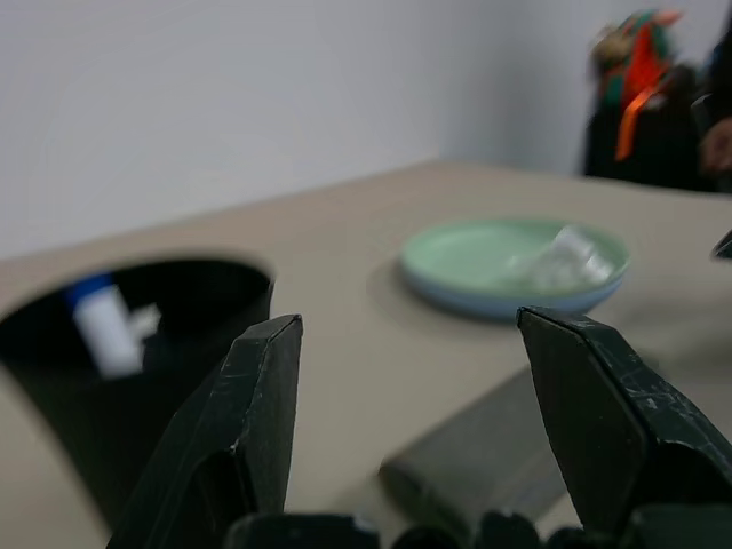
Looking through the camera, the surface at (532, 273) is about 38 centimetres away.
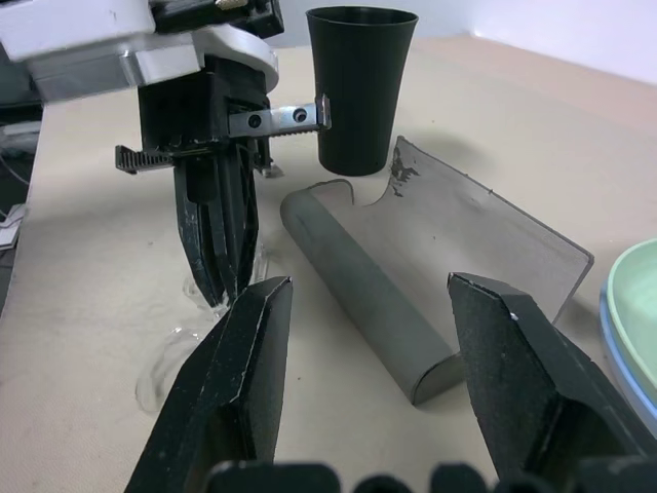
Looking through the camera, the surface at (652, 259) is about 21 centimetres away.
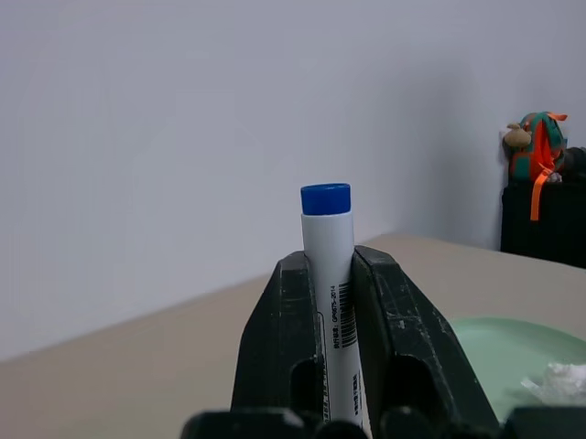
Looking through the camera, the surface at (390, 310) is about 7 centimetres away.
